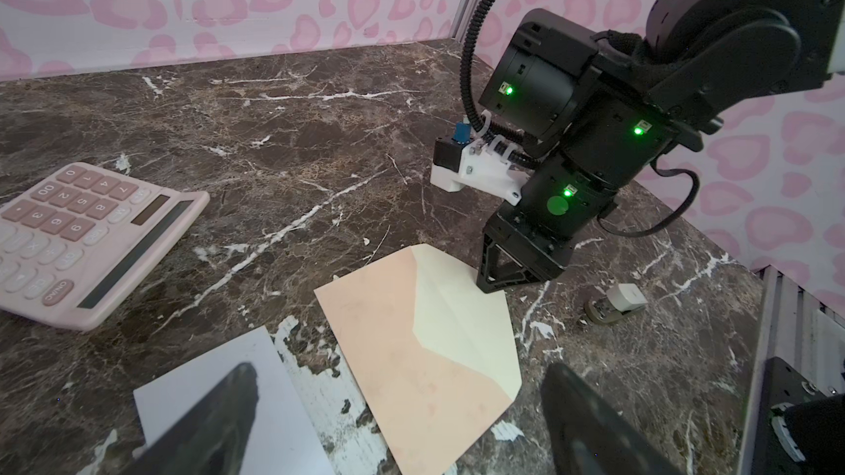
If the envelope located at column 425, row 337 were moved halfway toward the pink calculator, would it then be right of the pink calculator in the camera's view? yes
Suppose a hand presses on the camera-view right side of the pink calculator and shoves it sideways; will the pink calculator go away from the gripper or toward the gripper? away from the gripper
